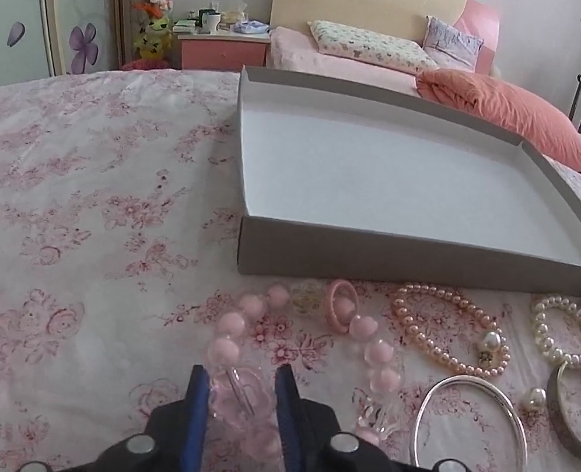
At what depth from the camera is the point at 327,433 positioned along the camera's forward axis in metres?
0.08

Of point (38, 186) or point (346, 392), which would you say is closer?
point (346, 392)

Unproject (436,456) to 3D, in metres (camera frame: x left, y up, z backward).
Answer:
(-0.063, -0.085, -0.117)

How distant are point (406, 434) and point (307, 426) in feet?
0.23

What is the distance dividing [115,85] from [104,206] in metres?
0.21

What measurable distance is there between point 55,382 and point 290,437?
0.10 metres

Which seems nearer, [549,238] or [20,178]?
[20,178]

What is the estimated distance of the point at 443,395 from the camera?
138mm

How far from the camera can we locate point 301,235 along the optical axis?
0.487 ft

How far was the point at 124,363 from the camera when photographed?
12.1 centimetres

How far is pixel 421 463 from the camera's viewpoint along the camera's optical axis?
114 millimetres

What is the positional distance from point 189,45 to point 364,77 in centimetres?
89.7

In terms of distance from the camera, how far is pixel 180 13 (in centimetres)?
174.6

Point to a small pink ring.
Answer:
(341, 301)

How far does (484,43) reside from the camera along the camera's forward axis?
1.88 m

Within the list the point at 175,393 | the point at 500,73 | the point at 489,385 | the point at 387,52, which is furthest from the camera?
the point at 500,73

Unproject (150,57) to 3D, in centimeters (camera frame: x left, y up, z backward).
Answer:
(74.3, 104.3, -174.3)

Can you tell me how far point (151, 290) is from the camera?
5.85 inches
